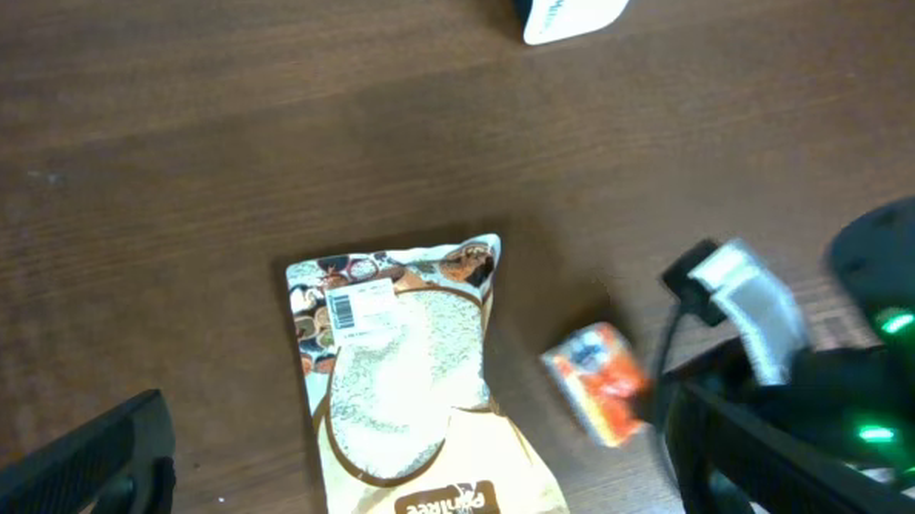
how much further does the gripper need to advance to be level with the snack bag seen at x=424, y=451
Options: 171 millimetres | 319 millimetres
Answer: 171 millimetres
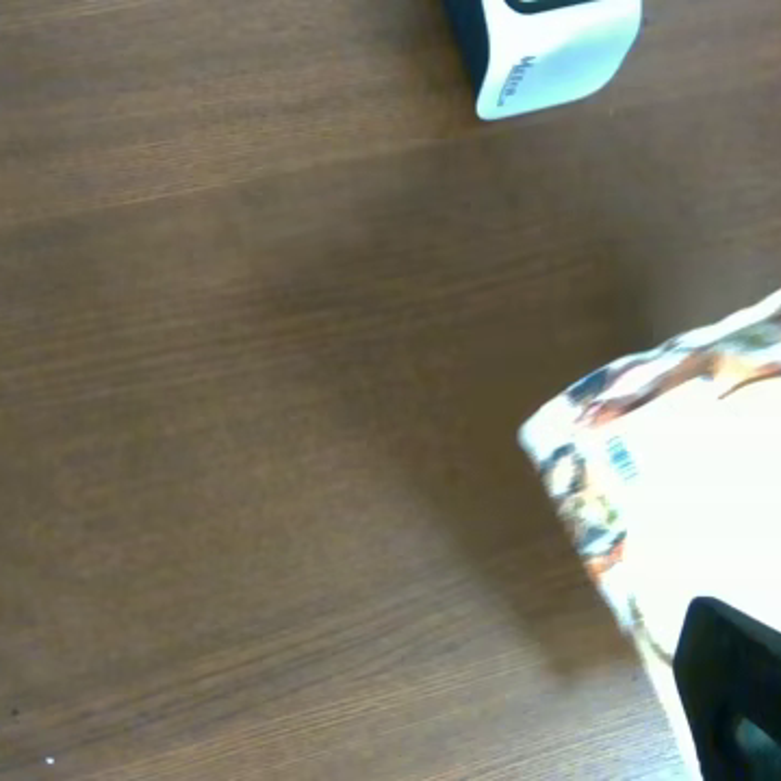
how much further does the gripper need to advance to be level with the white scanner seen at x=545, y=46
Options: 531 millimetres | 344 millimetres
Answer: 344 millimetres
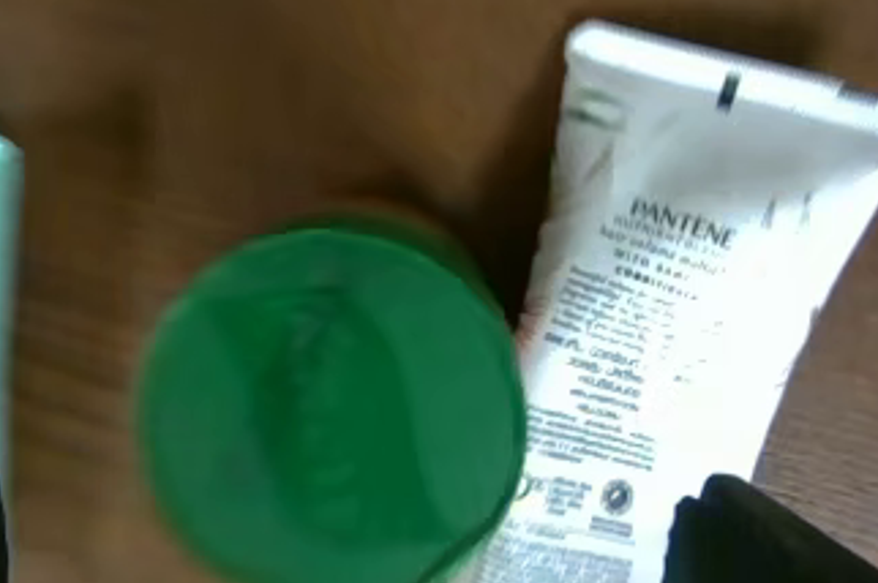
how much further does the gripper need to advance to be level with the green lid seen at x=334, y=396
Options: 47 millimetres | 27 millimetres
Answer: 47 millimetres
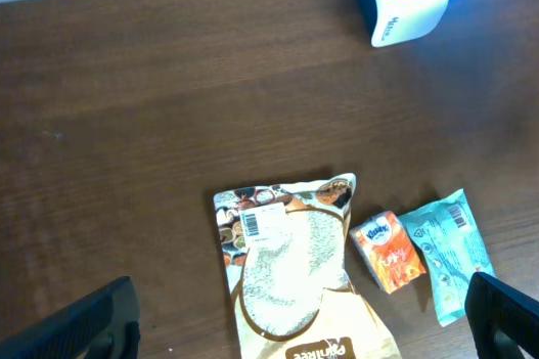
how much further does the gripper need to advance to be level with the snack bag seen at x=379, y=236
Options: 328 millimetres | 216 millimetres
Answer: 216 millimetres
